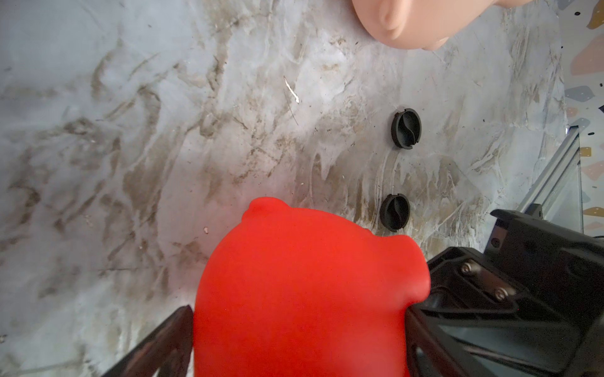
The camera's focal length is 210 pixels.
- Depth reading at the point at (231, 238)?
- approximately 9.0 cm
- Please compute the straight-line distance between the point at (409, 234) and the point at (518, 145).
- approximately 25.5 cm
- Less than 10 cm from the camera: is that where the point at (518, 145) is? Write 1 for yes and 0 for no.
- 0
